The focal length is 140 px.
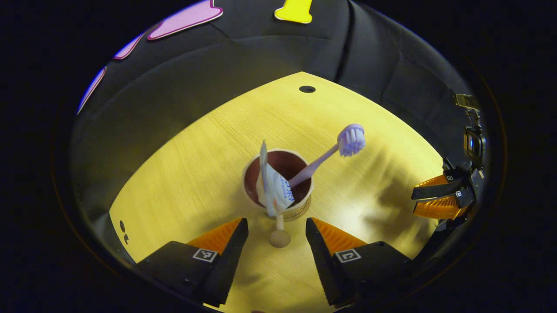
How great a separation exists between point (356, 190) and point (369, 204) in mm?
44

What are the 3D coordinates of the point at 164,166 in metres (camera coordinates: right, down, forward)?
(-0.293, 0.017, 0.271)

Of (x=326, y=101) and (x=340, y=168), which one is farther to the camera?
(x=326, y=101)

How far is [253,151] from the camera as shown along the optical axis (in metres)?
0.282

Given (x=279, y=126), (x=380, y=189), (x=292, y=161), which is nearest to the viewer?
(x=292, y=161)

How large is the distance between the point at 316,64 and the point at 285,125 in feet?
1.375

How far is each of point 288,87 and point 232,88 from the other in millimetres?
186

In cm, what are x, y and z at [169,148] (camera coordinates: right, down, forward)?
(-30.2, -3.8, 29.8)

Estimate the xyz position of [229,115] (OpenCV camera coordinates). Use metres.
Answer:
(-0.130, -0.139, 0.343)

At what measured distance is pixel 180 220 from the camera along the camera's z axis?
20.8 cm

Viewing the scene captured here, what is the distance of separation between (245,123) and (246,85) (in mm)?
162

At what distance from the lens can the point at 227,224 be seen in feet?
0.401

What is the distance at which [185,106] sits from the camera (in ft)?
0.866

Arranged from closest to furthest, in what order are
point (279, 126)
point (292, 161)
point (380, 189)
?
point (292, 161) → point (380, 189) → point (279, 126)

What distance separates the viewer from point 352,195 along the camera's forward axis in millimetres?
227

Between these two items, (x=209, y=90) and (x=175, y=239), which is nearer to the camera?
(x=175, y=239)

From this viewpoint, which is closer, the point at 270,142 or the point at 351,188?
the point at 351,188

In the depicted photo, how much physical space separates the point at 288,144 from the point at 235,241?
0.233 m

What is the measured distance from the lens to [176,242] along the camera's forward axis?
6.3cm

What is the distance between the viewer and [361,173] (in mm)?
248

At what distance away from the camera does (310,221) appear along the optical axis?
5.28 inches

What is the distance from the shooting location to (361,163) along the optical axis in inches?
10.23

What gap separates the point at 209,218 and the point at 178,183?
118 mm
